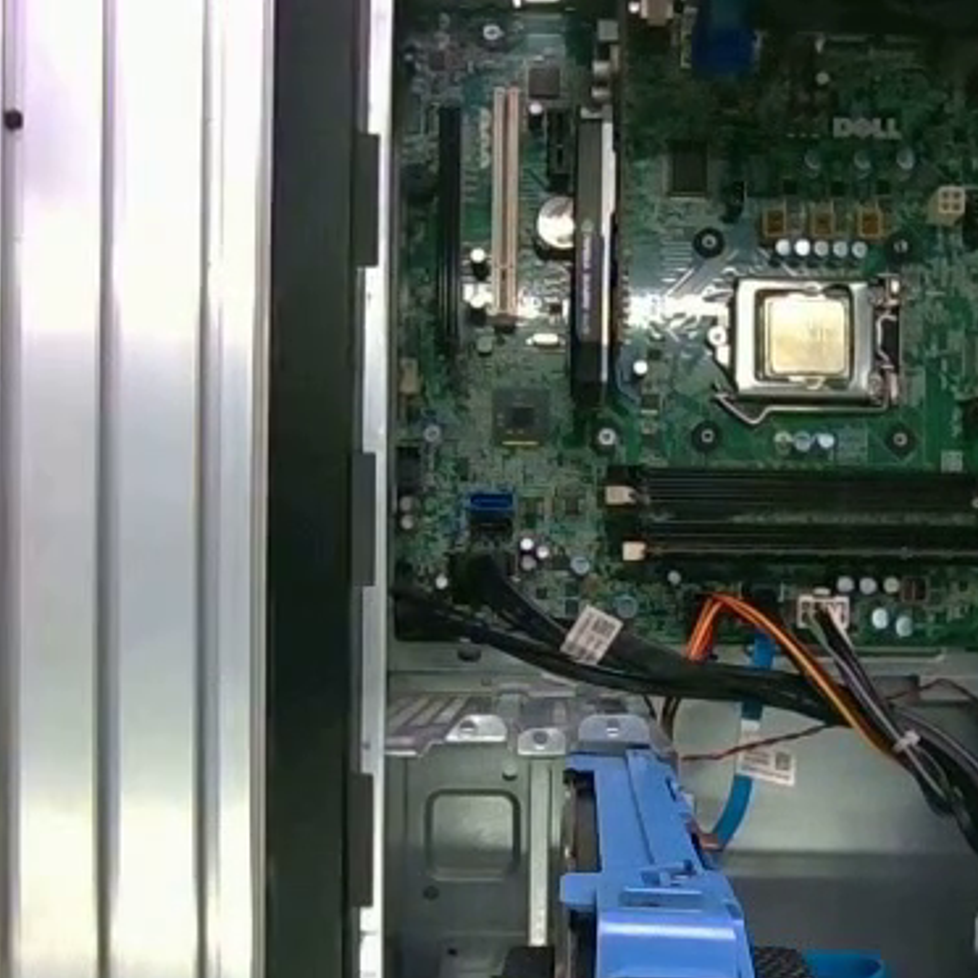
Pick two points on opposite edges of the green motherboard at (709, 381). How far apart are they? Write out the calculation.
Real span ≈ 20.2 cm
Opposite edges: (701, 594), (722, 76)
Apparent span = √((722 - 701)² + (594 - 76)²) = 518 px
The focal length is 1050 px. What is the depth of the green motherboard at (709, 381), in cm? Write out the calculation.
Depth = focal length × real span / apparent span = 1050 × 20.2 / 518 = 40.9 cm
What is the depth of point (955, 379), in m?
0.41
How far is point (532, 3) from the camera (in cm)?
40.1
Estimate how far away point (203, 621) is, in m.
0.42
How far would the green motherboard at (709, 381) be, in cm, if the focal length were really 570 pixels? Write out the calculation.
Depth = focal length × real span / apparent span = 570 × 20.2 / 518 = 22.2 cm
